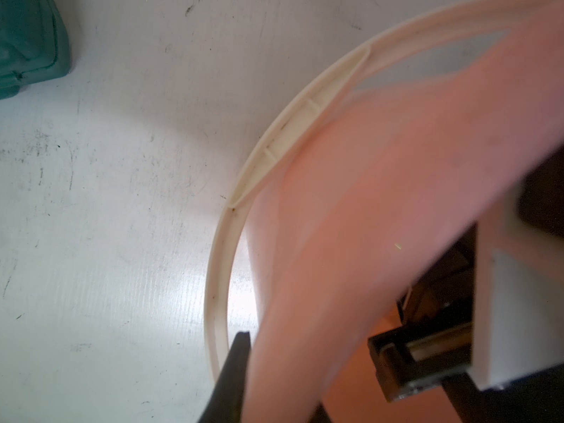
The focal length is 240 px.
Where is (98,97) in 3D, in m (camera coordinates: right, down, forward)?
(-0.156, -0.091, 0.188)

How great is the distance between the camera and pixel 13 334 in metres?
0.194

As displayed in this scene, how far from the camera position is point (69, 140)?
18.6 centimetres

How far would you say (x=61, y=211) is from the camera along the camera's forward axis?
0.191 metres

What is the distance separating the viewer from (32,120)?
0.176 meters

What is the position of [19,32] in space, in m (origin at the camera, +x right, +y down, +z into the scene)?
(-0.157, -0.100, 0.129)

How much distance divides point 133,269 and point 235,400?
20.0 cm

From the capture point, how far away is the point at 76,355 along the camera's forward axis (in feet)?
0.694

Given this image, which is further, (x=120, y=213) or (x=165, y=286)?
(x=165, y=286)

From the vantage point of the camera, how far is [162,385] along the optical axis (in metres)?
0.240

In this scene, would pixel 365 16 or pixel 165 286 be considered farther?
pixel 365 16

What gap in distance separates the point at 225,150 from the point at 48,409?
0.948 feet

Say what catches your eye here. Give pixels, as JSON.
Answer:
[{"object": "pink wall", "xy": [349, 220]}]

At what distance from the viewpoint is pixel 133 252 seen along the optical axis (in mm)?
214

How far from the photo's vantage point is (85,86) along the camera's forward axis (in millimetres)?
184

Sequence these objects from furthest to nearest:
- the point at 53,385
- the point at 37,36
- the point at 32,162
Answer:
the point at 53,385
the point at 32,162
the point at 37,36

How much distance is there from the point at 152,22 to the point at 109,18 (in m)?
0.032

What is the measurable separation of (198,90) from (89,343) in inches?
9.71
